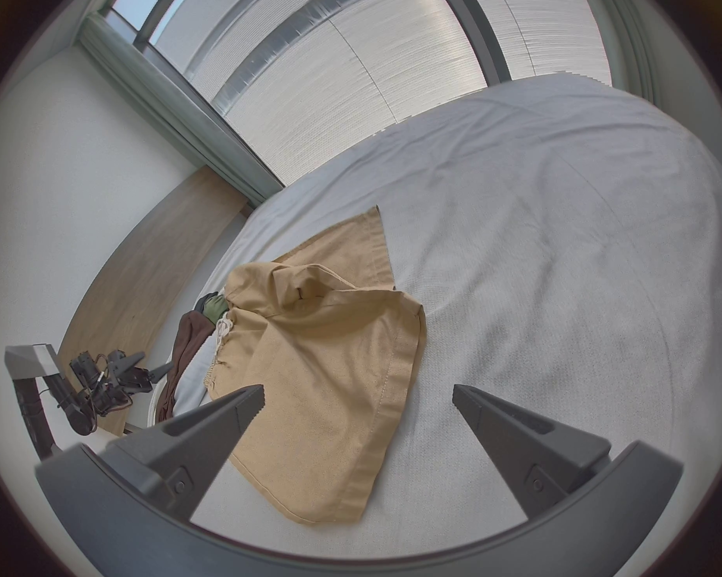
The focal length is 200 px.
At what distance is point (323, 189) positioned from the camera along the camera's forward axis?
614 mm

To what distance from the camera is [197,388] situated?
35.7cm

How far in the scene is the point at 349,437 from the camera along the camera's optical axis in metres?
0.15

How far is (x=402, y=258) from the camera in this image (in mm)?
255

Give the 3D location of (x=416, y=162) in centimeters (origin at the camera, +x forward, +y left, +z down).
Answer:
(39.1, -12.1, -27.6)

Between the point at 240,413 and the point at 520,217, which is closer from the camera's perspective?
the point at 240,413

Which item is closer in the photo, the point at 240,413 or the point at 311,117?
the point at 240,413

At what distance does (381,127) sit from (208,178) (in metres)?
1.08

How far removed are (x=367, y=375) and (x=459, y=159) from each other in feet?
1.27

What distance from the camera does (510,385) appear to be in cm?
11.9

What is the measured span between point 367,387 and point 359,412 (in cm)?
2.4

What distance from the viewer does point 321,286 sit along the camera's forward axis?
0.23 m

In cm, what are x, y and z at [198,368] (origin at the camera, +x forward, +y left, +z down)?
(37.5, 38.1, 19.0)

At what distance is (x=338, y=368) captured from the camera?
0.688 feet

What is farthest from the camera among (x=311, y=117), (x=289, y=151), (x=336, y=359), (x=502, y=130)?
(x=289, y=151)

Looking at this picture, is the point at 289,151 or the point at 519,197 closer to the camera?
the point at 519,197

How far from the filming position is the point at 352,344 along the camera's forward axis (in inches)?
8.58

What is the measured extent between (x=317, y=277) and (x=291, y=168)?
47.55 inches

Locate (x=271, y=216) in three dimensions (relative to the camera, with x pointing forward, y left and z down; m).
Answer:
(0.819, 0.396, -0.318)

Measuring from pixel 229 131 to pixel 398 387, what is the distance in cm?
149.0

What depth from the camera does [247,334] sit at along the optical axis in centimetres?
32.7

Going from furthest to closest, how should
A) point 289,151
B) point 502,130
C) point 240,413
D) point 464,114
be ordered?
1. point 289,151
2. point 464,114
3. point 502,130
4. point 240,413

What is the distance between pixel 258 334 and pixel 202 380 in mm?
243
